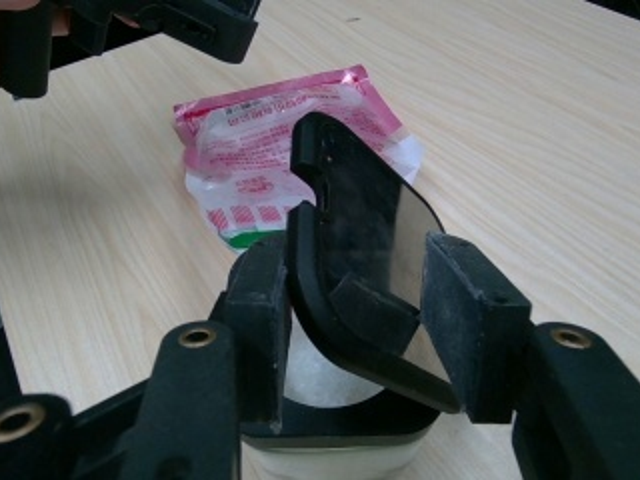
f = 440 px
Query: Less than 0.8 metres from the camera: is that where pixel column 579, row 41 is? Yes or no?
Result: Yes.
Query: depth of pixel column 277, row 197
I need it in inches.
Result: 9 inches.
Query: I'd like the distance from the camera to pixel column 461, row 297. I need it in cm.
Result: 8 centimetres.
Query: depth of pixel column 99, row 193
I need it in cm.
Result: 31 centimetres.
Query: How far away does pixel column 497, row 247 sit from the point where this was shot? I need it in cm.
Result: 27 centimetres.
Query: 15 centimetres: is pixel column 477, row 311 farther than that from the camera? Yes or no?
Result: No.
